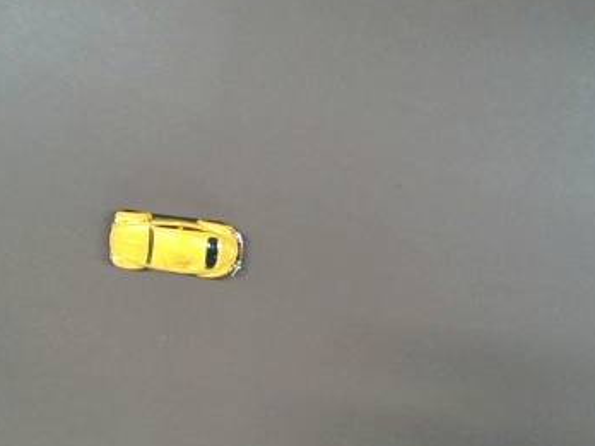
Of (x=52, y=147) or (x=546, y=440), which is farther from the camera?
(x=546, y=440)

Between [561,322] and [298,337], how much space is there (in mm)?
223

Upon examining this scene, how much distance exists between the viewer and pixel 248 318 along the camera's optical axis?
565 millimetres

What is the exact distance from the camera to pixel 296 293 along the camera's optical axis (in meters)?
0.56

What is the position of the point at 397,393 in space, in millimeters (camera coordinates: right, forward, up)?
(86, 577, -149)

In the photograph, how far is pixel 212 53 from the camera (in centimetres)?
53.8

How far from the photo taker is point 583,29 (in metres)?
0.55

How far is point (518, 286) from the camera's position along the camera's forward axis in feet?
1.87

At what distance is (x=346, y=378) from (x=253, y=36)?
11.70 inches

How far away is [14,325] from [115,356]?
9.3cm

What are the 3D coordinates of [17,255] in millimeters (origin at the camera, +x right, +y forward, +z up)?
(-241, 550, -28)

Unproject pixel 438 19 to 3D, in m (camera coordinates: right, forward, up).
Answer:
(0.110, 0.542, 0.161)

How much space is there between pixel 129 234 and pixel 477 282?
0.960 ft

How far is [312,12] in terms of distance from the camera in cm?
53.7

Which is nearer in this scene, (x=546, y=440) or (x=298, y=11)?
(x=298, y=11)

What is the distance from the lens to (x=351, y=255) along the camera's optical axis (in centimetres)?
56.2

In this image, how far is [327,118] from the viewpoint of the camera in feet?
1.80

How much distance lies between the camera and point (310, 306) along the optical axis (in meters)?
0.57

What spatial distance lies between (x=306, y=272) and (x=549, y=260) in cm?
20.2

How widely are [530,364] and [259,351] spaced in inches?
9.19

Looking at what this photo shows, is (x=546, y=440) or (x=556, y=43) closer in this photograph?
(x=556, y=43)
